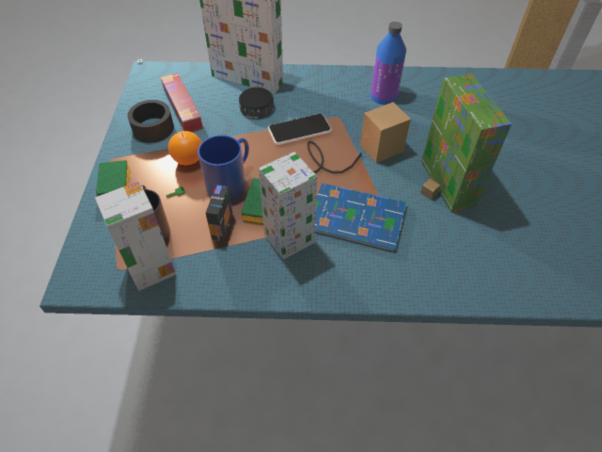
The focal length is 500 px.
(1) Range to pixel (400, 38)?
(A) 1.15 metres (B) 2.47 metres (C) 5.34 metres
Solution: A
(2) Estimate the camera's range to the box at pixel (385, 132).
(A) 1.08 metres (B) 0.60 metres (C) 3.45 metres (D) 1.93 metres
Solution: A
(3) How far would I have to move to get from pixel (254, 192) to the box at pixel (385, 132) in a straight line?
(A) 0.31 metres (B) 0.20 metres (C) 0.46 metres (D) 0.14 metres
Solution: A
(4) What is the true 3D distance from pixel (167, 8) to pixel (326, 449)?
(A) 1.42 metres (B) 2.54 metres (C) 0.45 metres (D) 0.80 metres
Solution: B
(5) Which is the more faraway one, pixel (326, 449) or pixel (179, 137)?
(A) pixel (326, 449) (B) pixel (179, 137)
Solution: A
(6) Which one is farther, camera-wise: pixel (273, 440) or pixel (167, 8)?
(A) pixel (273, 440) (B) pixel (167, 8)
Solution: B
